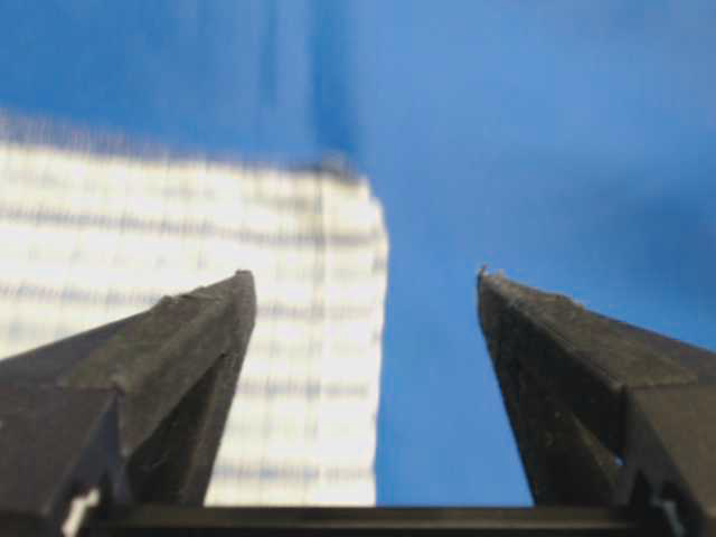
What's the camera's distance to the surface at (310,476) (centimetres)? 22.7 centimetres.
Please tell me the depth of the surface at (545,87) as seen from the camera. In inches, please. 12.6 inches.
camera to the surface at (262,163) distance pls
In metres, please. 0.272 metres.
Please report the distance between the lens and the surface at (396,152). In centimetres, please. 28.9 centimetres.
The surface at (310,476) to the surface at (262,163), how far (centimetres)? 11.7 centimetres.
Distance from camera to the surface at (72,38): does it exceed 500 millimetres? No.
